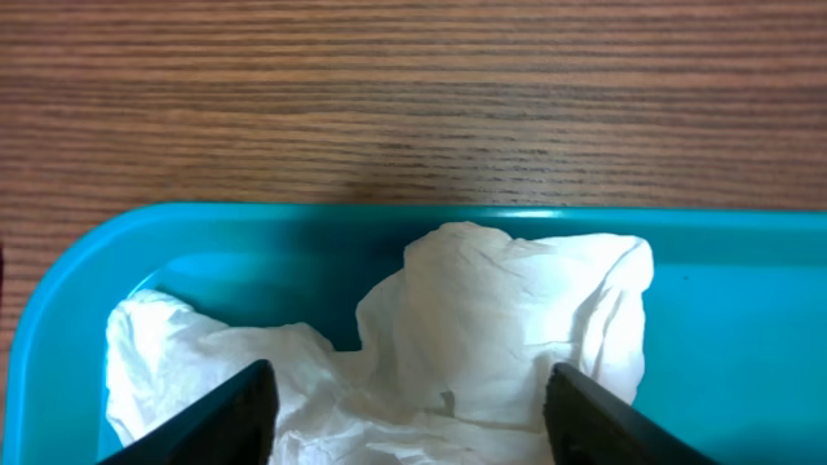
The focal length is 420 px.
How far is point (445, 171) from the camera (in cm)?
13.0
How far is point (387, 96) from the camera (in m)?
0.133
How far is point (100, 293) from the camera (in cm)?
12.1
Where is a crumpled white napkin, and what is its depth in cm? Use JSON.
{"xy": [491, 336], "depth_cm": 9.6}
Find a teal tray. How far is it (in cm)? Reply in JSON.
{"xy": [724, 322], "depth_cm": 12.1}
